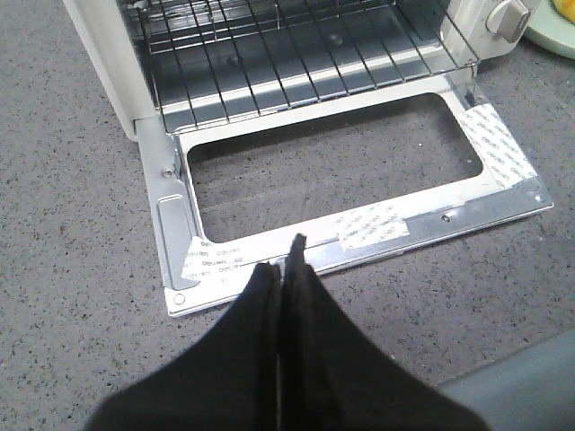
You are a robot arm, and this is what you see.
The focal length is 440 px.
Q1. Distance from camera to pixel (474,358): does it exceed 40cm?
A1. No.

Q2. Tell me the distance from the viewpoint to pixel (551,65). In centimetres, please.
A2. 45.1cm.

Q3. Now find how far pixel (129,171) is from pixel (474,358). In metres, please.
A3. 0.304m.

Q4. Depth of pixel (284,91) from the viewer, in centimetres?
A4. 37.1cm.

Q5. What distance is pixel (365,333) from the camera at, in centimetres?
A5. 31.0cm.

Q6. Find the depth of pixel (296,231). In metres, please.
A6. 0.312m.

